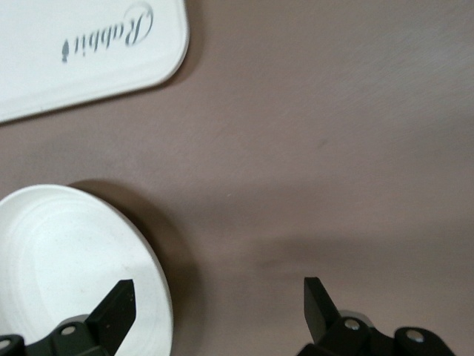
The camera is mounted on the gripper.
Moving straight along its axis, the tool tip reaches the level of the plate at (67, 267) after 7.4 centimetres.
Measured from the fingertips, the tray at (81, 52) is 19.4 centimetres away.
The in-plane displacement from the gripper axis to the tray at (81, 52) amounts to 10.6 centimetres left and 14.8 centimetres up.
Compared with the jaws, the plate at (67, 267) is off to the left.
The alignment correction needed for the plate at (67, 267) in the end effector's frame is 13.3 centimetres left and 2.3 centimetres down.
